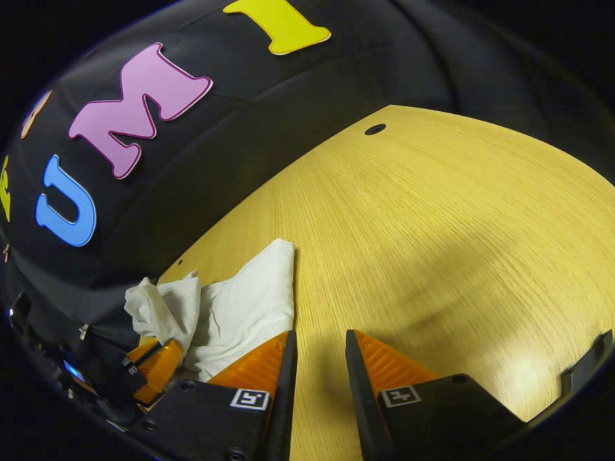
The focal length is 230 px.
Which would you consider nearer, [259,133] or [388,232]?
[388,232]

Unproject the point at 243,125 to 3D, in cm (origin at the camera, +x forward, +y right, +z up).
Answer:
(46.5, -15.7, 29.4)

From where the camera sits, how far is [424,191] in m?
0.233

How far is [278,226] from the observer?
39.6 centimetres

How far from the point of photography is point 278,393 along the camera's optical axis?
0.069m

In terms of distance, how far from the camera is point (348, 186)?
0.343 metres

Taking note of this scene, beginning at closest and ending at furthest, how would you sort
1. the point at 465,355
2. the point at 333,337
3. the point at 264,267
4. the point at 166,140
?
the point at 465,355 < the point at 333,337 < the point at 264,267 < the point at 166,140

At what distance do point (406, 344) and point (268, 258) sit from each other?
212 mm

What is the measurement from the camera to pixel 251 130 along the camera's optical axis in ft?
1.584

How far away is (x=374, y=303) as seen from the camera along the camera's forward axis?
0.609 ft

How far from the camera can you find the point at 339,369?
15.7cm

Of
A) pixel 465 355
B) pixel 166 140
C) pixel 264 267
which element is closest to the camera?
pixel 465 355

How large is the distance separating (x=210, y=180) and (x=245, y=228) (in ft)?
0.656

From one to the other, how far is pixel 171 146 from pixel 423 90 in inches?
27.16

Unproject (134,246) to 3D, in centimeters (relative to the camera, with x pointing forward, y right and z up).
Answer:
(55.8, -57.0, -5.2)

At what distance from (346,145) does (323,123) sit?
129mm

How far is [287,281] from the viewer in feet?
0.858

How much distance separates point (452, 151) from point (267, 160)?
45.1 centimetres

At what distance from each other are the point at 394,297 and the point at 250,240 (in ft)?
1.044

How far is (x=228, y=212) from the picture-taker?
0.635 m

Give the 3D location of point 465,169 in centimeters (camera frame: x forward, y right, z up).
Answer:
(20.9, 19.3, 8.8)

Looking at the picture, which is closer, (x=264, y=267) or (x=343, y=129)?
(x=264, y=267)

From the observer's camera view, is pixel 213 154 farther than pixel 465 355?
Yes
